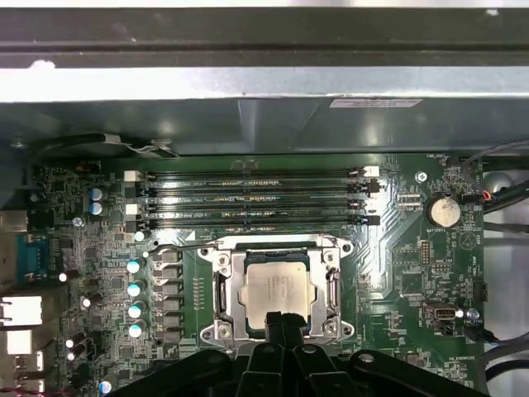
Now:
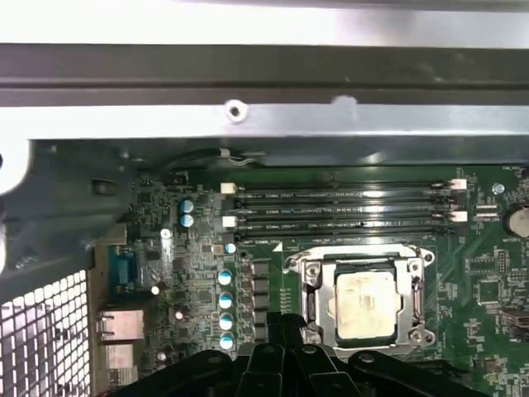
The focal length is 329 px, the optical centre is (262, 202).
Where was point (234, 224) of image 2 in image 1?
[138, 212]
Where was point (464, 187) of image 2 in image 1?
[376, 174]
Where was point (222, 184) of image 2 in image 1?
[126, 172]
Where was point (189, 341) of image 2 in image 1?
[102, 329]
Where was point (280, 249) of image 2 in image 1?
[193, 238]
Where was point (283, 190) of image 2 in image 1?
[196, 178]
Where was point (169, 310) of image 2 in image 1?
[80, 298]
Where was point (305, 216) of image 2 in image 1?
[217, 204]
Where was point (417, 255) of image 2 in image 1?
[333, 246]
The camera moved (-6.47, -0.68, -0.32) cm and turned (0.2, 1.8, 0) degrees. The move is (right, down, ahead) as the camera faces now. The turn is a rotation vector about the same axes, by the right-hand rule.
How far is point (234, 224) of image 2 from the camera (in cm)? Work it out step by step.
Same point in image 1: (138, 212)
Lens distortion: small
Corrected for the turn = (138, 212) rotated by (-0.2, -1.8, 0) degrees = (126, 213)
Parallax in x = 126 - 234 = -108 px
Pixels from centre = 126 - 262 = -136 px
Depth = (focal length * move right - pixels from centre * move ahead) / parallax = (329 * (-6.47) - (-136) * (-0.32)) / (-108) = (-2128.63 - 43.52) / (-108) = -2172.15 / (-108) = 20.1 cm
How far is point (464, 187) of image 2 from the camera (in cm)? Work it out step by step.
Same point in image 1: (376, 174)
Lens distortion: small
Corrected for the turn = (376, 174) rotated by (-0.2, -1.8, 0) degrees = (365, 175)
Parallax in x = 365 - 464 = -99 px
Pixels from centre = 365 - 262 = 103 px
Depth = (focal length * move right - pixels from centre * move ahead) / parallax = (329 * (-6.47) - 103 * (-0.32)) / (-99) = (-2128.63 - (-32.96)) / (-99) = -2095.67 / (-99) = 21.2 cm
